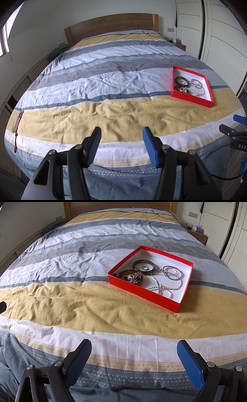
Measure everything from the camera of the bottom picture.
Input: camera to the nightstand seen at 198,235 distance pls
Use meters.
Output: 1.195 m.
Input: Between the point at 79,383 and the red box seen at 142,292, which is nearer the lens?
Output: The point at 79,383.
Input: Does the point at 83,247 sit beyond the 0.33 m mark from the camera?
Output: Yes.
